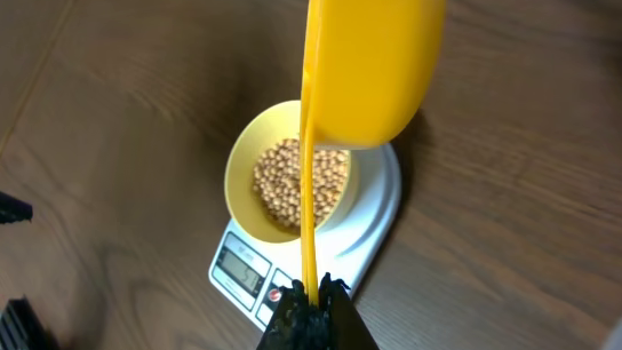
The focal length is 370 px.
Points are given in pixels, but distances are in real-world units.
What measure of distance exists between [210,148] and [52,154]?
0.414 meters

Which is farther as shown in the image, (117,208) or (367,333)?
(117,208)

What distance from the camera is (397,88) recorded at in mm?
98

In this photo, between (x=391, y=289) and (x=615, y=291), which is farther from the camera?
(x=391, y=289)

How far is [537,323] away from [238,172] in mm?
258

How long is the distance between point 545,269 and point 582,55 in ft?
0.543

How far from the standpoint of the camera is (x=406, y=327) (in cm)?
30.0

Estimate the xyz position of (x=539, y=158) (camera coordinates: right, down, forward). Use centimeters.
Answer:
(17.3, -1.3, 28.4)

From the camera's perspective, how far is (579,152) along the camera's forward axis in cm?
27.2

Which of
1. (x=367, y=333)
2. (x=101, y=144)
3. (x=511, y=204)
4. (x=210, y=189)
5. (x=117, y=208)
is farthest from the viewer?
(x=101, y=144)

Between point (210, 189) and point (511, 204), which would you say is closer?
point (511, 204)

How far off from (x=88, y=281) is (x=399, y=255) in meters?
0.460

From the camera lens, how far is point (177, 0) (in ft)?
1.936

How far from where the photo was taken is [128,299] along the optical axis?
47.4 centimetres

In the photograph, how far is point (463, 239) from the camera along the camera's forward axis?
0.970 ft

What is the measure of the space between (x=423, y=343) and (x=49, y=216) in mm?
641

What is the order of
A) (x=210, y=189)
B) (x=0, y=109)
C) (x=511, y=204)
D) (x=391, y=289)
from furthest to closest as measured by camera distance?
1. (x=0, y=109)
2. (x=210, y=189)
3. (x=391, y=289)
4. (x=511, y=204)

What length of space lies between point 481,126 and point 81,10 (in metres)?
0.827

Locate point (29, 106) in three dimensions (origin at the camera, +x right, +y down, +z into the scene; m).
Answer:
(-0.607, -0.147, 0.783)

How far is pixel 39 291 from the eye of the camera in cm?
58.6

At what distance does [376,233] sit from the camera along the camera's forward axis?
1.011ft

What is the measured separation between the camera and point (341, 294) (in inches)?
3.31

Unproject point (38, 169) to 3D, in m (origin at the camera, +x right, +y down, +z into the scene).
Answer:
(-0.519, -0.010, 0.690)
